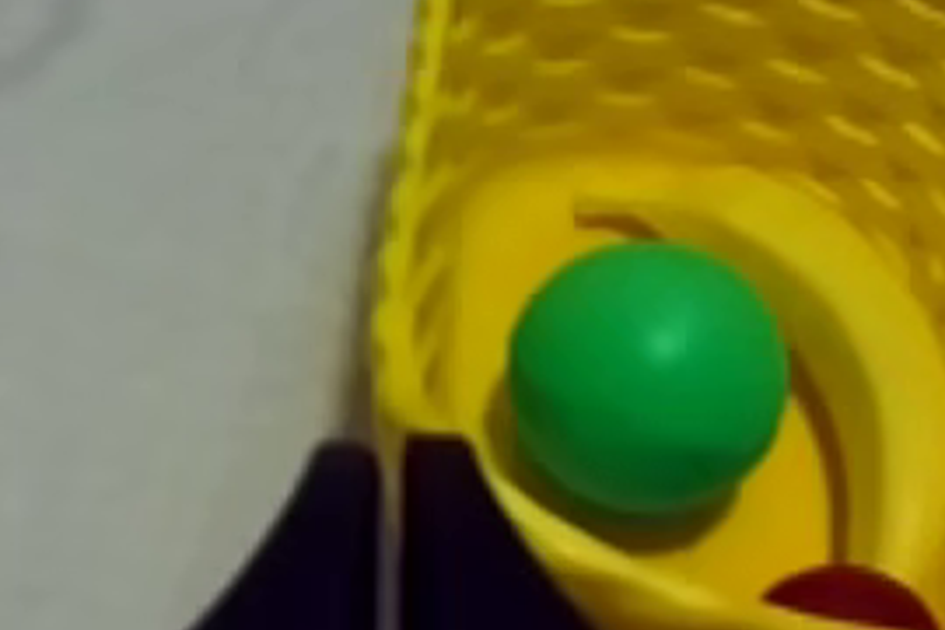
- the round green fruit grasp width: 6.4cm
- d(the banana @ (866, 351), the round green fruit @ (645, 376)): 7.9cm
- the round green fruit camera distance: 28.5cm
